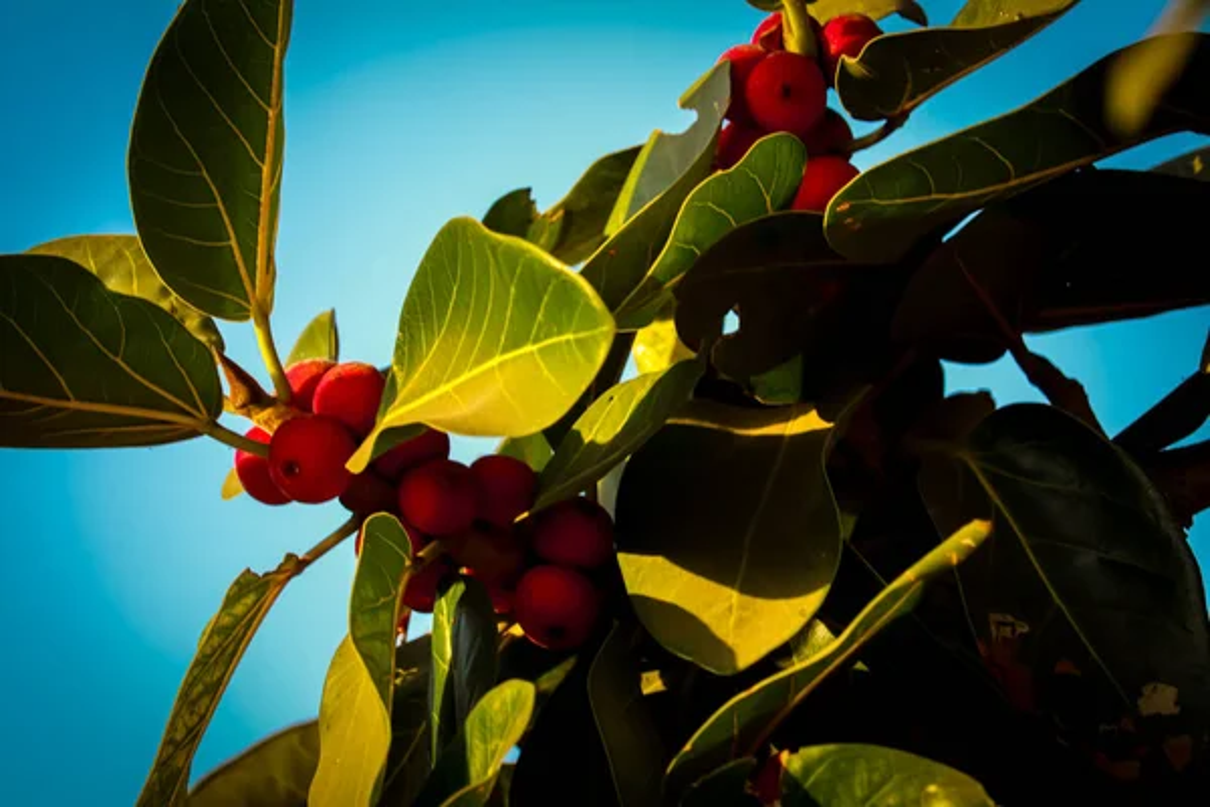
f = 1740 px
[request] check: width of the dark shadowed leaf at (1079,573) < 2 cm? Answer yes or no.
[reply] No
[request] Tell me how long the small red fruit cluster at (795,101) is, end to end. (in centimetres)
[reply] 4.3 cm
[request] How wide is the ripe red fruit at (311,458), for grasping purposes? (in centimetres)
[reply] 1.7 cm
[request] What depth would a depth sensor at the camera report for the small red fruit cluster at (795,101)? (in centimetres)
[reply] 37.7 cm
